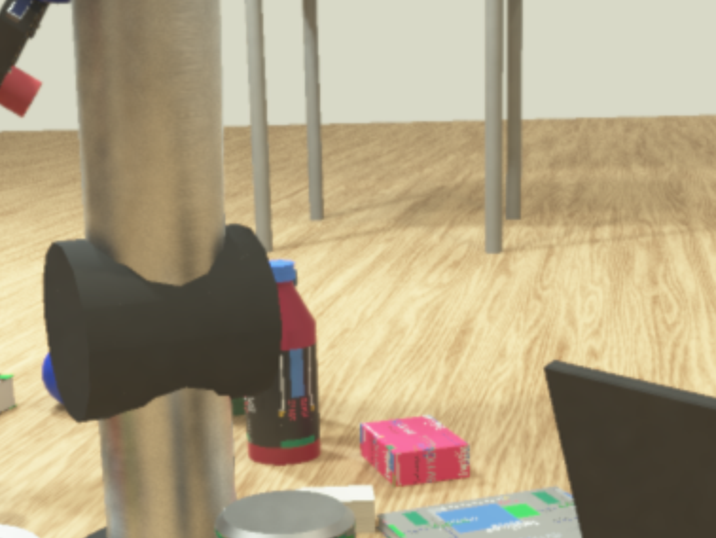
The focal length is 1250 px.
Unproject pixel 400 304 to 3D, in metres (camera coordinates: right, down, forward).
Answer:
(0.055, 0.046, 1.648)

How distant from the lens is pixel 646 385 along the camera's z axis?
1.793ft

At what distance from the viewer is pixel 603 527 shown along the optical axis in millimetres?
606

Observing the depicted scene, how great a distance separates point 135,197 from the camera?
677 millimetres

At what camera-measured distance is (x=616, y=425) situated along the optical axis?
1.859ft

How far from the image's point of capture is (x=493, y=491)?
948mm

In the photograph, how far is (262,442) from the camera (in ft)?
3.345

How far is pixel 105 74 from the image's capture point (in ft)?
2.177

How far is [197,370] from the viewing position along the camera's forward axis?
2.297 feet

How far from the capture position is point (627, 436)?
0.564m
